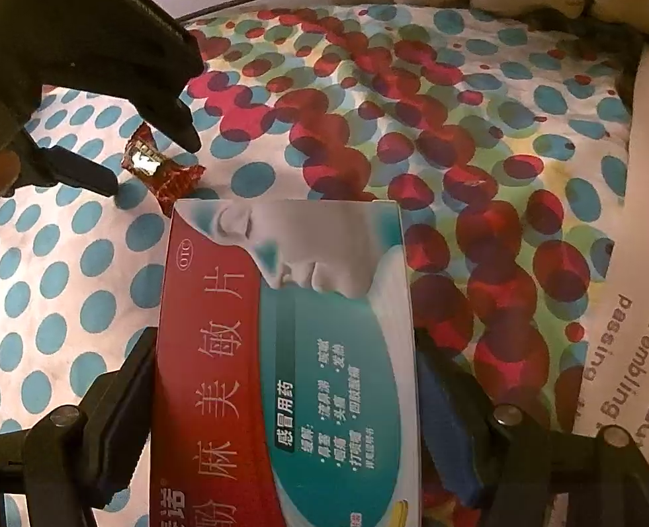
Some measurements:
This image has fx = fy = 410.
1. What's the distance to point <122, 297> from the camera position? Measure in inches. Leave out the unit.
7.4
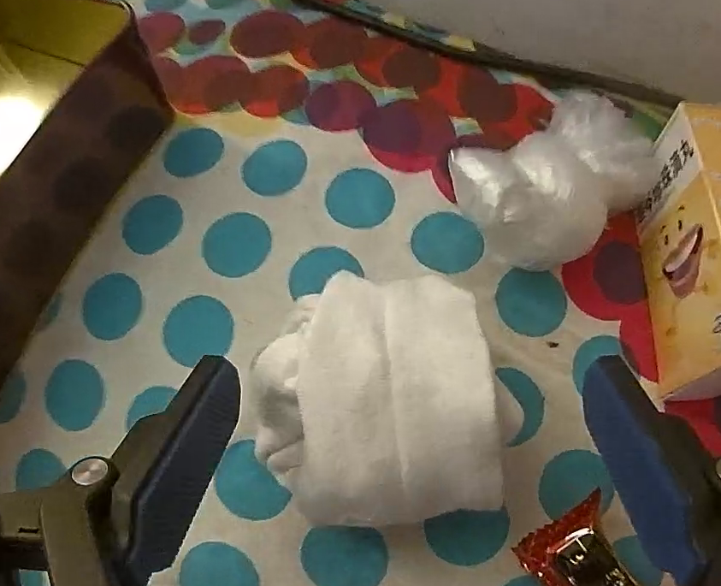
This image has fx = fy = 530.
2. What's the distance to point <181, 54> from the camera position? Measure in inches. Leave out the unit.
8.3
